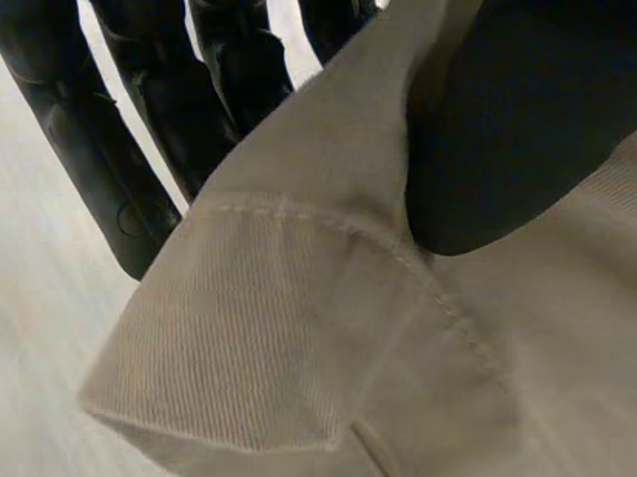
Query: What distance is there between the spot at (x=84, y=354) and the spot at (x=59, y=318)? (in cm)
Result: approx 4.4 cm
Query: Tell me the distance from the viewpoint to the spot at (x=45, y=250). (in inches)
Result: Looks like 24.4 in.
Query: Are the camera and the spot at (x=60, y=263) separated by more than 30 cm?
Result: yes
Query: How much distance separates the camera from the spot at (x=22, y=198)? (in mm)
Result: Close to 622 mm.
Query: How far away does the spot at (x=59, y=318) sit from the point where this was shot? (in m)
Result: 0.614 m or so.
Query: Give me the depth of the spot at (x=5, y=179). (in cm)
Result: It's about 62.0 cm away.
